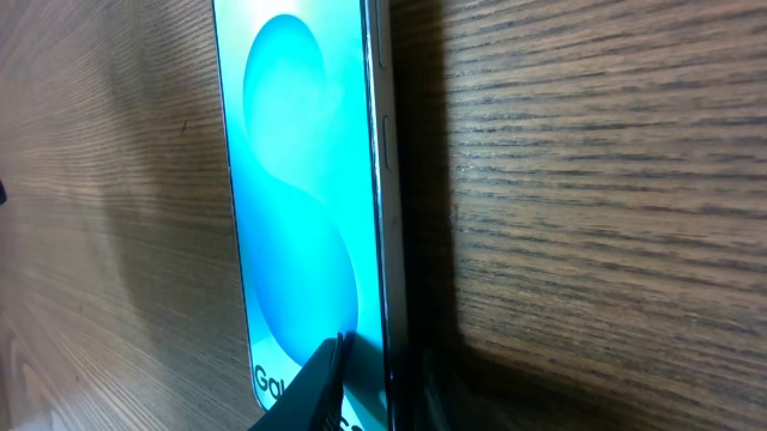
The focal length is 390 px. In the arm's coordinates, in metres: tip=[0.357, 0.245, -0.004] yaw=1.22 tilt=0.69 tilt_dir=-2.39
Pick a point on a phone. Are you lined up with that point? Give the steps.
Phone: at (305, 48)
Spot straight below the gripper: (379, 356)
Offset right in the image ≈ -0.018 m
Offset up in the image ≈ 0.073 m
Image right, in the arm's axes = (cos(yaw), sin(yaw)) = (cos(1.22), sin(1.22)) = (0.344, 0.939)
Image up, in the arm's axes = (-sin(yaw), cos(yaw)) = (-0.939, 0.344)
Move = offset right × image right + offset up × image up = -0.018 × (0.344, 0.939) + 0.073 × (-0.939, 0.344) = (-0.075, 0.008) m
New position = tip + move = (0.357, 0.245) + (-0.075, 0.008) = (0.282, 0.253) m
Length of the move = √((-0.075)² + 0.008²) = 0.075 m
Lined up (within 0.02 m)? 0.075 ≥ 0.02, so no
